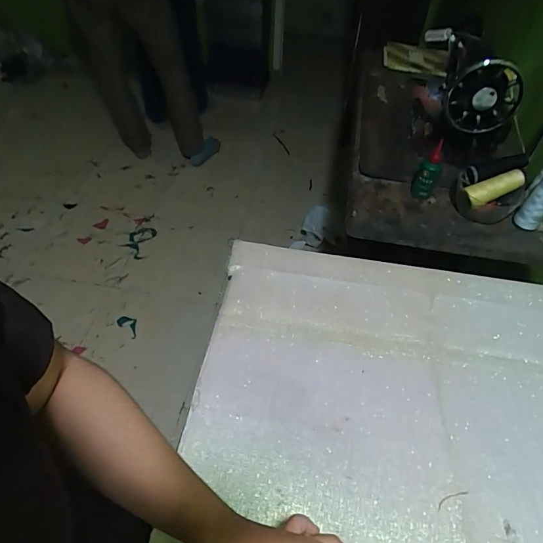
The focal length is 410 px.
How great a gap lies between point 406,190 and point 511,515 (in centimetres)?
57.9

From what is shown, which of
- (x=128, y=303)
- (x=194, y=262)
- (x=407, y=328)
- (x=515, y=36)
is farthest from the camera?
(x=194, y=262)

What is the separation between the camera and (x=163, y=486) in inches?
12.06

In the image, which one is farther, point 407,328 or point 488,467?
point 407,328

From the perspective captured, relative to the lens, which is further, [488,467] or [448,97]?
[448,97]

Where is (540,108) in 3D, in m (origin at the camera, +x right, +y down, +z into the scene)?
(0.612, -0.370, 0.902)

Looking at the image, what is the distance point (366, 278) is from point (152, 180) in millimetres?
1538

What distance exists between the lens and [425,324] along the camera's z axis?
603 millimetres

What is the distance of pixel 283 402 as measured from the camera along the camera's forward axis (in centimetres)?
52.4

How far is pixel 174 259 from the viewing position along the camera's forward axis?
1663 millimetres

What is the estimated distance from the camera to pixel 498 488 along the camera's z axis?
0.457m

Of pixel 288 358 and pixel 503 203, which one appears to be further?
pixel 503 203

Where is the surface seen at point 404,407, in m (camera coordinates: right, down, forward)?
(0.174, 0.177, 0.522)

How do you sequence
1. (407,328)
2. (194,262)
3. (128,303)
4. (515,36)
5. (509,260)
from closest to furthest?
(407,328)
(509,260)
(515,36)
(128,303)
(194,262)

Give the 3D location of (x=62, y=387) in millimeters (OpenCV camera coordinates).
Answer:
(-165, 92, 330)

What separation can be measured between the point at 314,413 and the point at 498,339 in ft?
0.974

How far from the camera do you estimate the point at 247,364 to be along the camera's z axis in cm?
55.9

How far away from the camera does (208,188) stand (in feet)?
6.184

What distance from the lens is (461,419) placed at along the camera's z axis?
51.1 centimetres

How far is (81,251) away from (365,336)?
1.408 meters

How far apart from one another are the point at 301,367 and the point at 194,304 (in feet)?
3.342

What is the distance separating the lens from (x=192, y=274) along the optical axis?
1.626m

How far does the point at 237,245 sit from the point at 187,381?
762 mm
